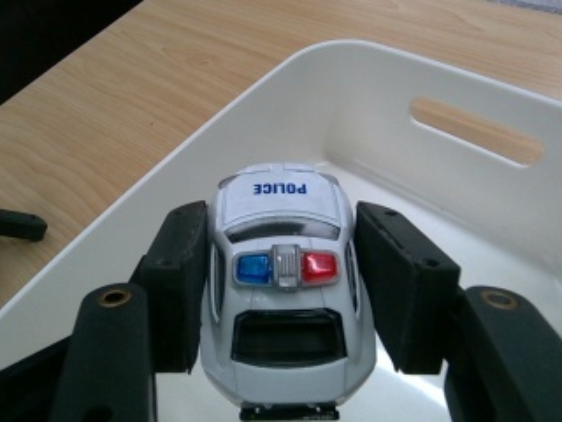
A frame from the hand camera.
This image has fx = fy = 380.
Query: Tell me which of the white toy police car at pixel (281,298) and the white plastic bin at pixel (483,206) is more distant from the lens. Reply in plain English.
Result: The white plastic bin, it's more distant.
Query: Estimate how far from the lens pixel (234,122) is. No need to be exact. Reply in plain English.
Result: Around 0.21 m.
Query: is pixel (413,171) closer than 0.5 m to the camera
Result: Yes.
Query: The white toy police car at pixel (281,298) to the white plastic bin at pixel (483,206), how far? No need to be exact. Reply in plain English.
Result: Approximately 0.20 m.
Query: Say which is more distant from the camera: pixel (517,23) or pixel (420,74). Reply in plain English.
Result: Pixel (517,23) is deeper.
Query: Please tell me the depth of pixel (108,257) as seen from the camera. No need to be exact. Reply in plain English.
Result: About 0.18 m.
